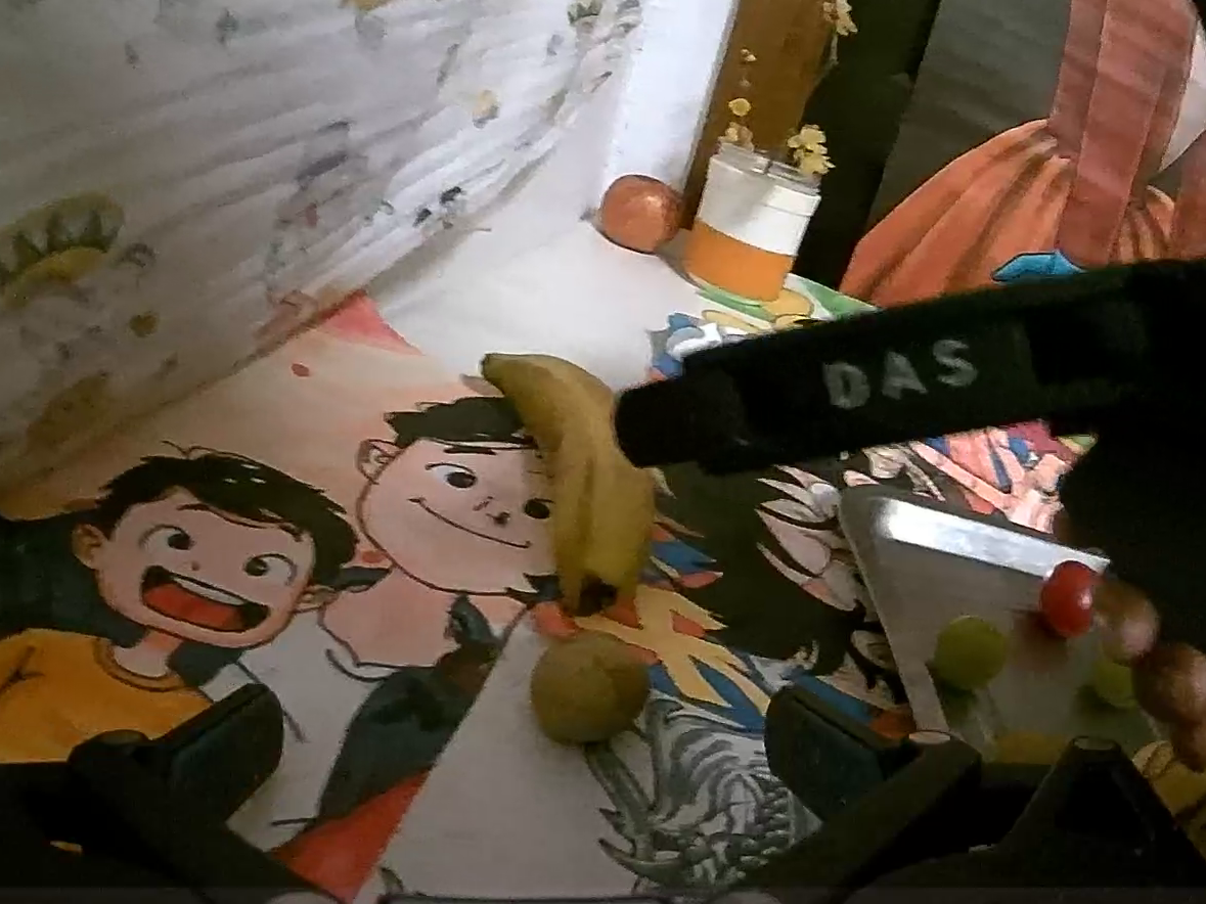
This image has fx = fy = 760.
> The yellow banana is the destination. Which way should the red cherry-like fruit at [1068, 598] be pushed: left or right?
left
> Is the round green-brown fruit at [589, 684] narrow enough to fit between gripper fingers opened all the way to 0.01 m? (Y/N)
N.
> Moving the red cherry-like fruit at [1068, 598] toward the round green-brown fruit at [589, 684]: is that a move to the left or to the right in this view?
left
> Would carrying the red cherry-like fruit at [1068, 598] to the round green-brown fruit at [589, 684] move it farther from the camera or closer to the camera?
closer
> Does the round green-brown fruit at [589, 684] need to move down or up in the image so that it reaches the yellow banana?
up
